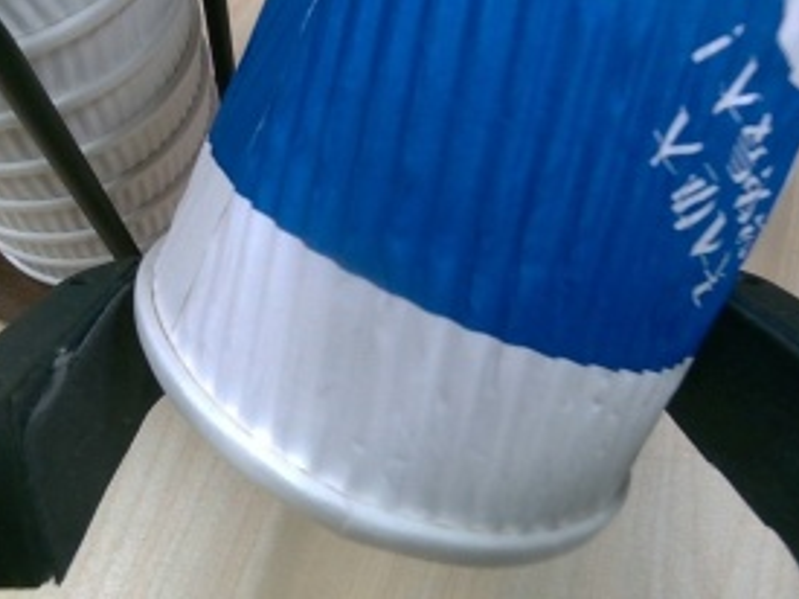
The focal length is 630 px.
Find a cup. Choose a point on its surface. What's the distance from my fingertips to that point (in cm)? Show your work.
Where the fingertips would meet: pixel (397, 292), depth ≈ 11.4 cm
Cup: pixel (536, 79), depth ≈ 5.9 cm
Ahead = object depth − fingertip depth = 5.9 − 11.4 = -5.5 cm
Right of the fingertips ≈ 0.8 cm
Down from the fingertips ≈ -2.3 cm
Straight-line distance = √(ahead² + right² + down²) = √((-5.5)² + 0.8² + (-2.3)²) = 6.0 cm
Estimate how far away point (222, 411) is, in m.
0.068
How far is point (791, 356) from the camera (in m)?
0.068
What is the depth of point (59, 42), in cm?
10.9
